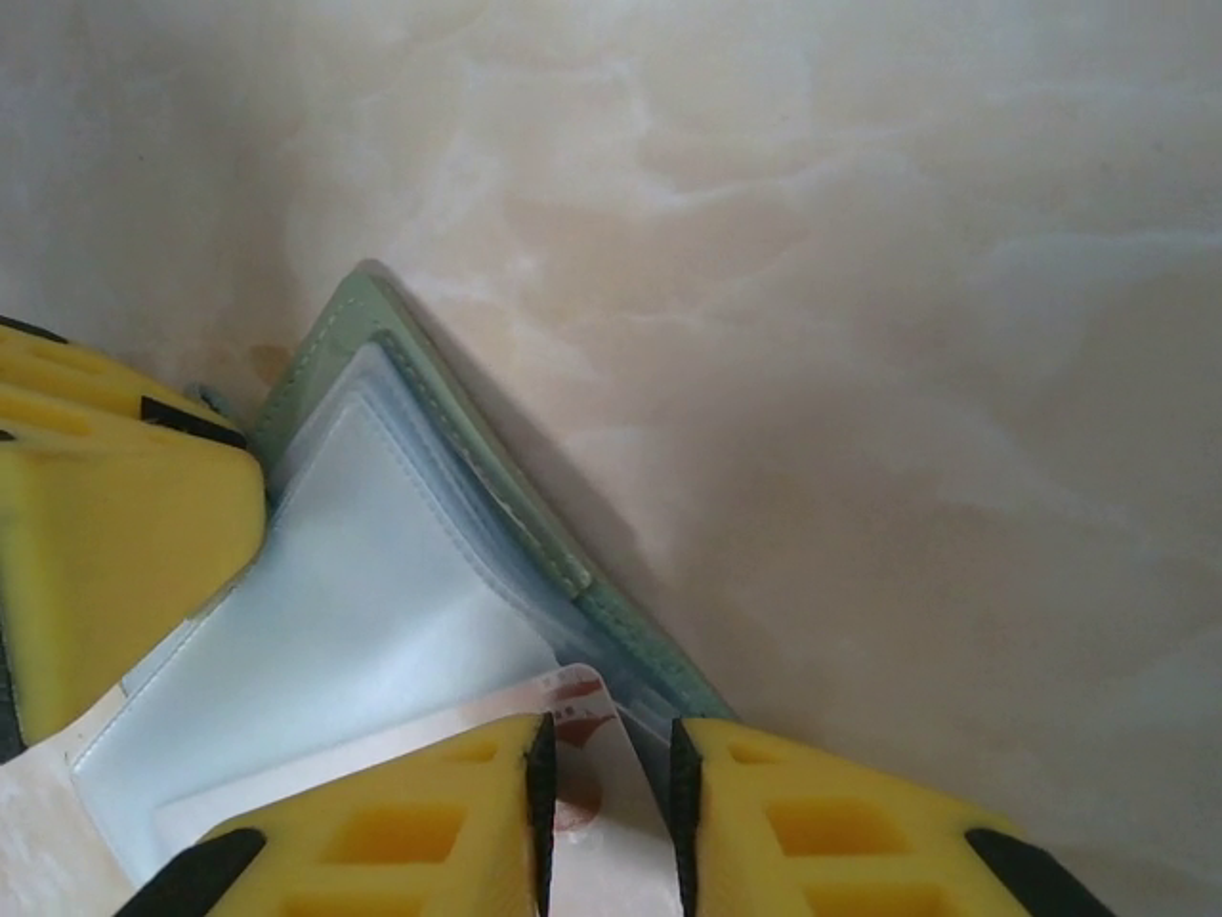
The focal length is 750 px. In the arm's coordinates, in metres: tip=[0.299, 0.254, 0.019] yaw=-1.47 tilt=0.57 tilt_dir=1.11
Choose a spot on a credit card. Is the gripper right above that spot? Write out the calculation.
Credit card: pixel (579, 711)
Going straight down, the gripper lands at: (645, 721)
Offset right in the picture: about -0.010 m
Offset up in the picture: about -0.001 m
Picture right, in the arm's axes = (cos(yaw), sin(yaw)) = (cos(-1.47), sin(-1.47)) = (0.101, -0.995)
Picture up, in the arm's axes = (-sin(yaw), cos(yaw)) = (0.995, 0.101)
Move = offset right * picture right + offset up * picture up = -0.010 * (0.101, -0.995) + (-0.001) * (0.995, 0.101) = (-0.002, 0.010) m
New position = tip + move = (0.299, 0.254) + (-0.002, 0.010) = (0.297, 0.264) m
Distance to move = sqrt((-0.002)^2 + 0.010^2) = 0.010 m
Lined up (within 0.02 m)? 0.010 < 0.02, so yes
